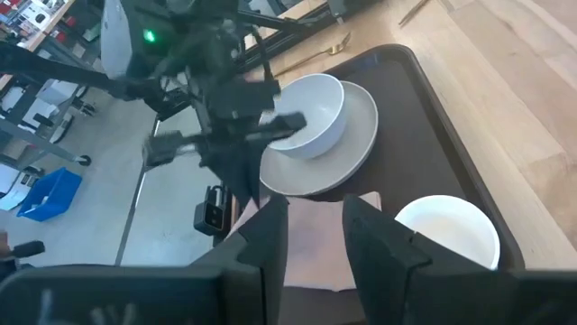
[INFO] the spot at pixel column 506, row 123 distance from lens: 36.4 cm
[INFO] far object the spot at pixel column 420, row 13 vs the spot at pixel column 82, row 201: the spot at pixel column 82, row 201
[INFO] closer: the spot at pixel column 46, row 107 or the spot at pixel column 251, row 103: the spot at pixel column 251, row 103
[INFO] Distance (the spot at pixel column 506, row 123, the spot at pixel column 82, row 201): 280.8 cm
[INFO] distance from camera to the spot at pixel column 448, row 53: 46.7 cm
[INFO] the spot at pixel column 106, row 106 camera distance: 323.9 cm
